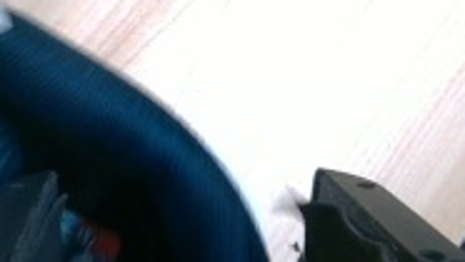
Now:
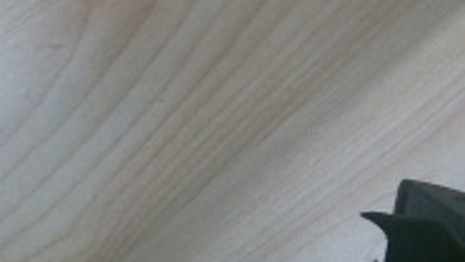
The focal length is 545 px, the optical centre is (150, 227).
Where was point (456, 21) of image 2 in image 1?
out of view
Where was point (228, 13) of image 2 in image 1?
out of view
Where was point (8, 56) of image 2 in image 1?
out of view
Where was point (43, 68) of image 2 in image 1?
out of view
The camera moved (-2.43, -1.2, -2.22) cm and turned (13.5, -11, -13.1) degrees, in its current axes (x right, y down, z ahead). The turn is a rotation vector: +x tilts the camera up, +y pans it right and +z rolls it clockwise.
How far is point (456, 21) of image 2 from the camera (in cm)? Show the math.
In image 1: out of view, so can't triangulate
Depth ≈ 19.9 cm
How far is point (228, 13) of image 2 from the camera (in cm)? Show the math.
In image 1: out of view, so can't triangulate
Depth ≈ 19.8 cm
